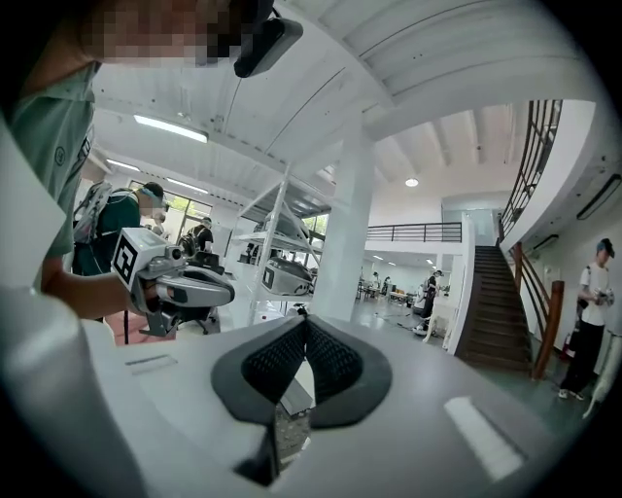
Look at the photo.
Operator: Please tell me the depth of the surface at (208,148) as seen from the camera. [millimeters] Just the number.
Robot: 2207
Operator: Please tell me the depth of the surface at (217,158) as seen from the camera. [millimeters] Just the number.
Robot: 2540
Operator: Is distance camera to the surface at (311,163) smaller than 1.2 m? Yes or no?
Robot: no
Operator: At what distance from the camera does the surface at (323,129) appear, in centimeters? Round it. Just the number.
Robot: 161
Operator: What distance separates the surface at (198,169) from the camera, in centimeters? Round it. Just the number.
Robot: 302
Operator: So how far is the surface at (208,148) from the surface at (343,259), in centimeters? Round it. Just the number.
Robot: 316
